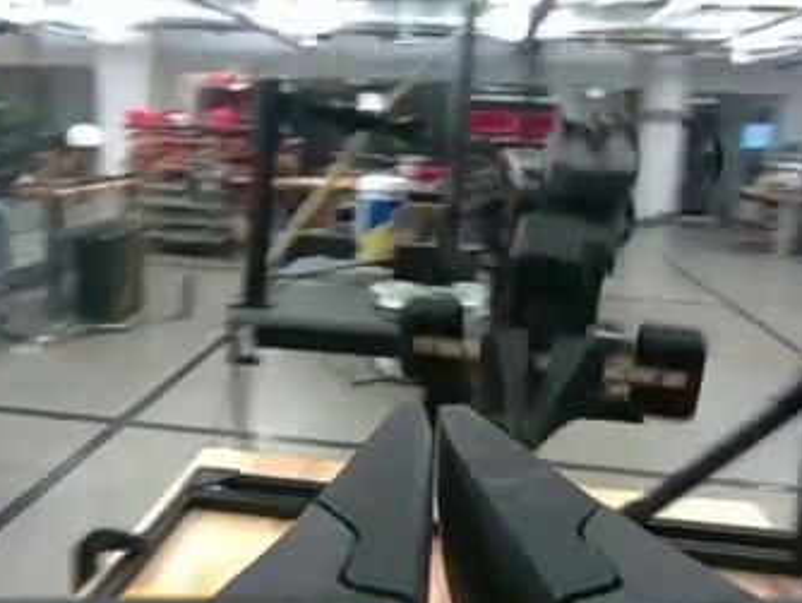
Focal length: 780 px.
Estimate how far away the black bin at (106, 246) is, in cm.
434.2
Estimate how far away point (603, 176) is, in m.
0.484
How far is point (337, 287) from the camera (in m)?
1.584
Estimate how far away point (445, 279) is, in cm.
141.8
